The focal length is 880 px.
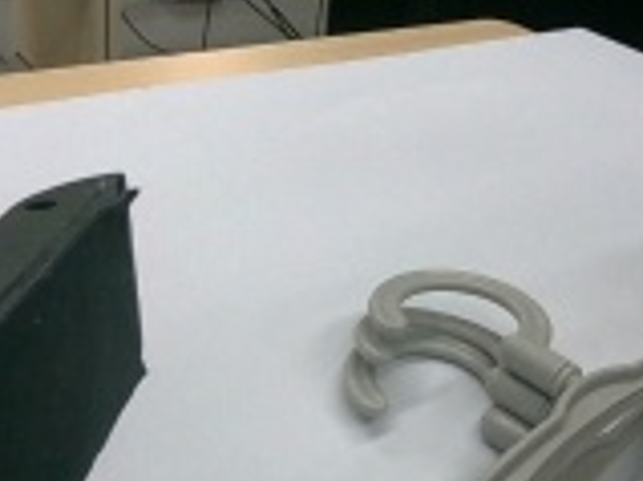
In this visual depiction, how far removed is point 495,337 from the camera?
0.34 metres

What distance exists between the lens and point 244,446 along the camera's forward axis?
294mm

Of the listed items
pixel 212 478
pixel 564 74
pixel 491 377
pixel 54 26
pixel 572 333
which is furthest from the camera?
pixel 54 26

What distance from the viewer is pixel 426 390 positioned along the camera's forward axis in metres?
0.32

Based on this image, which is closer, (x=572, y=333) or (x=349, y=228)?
(x=572, y=333)

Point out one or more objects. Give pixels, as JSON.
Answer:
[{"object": "hangers", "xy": [592, 466]}]

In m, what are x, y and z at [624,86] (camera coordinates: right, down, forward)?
(0.226, -0.114, 0.629)

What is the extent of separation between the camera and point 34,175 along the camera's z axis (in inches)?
17.00

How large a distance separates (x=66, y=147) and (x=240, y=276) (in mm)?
145

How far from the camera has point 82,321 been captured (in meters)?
0.09

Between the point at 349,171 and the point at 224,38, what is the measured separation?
2021 mm

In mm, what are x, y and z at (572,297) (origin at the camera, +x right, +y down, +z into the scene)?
(112, 25, 384)

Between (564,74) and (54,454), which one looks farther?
(564,74)

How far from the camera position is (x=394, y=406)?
0.32 m

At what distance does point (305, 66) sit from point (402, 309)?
353 mm

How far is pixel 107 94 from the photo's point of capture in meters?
0.52

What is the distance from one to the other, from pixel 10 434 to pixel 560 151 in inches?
18.79

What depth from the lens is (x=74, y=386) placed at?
88mm
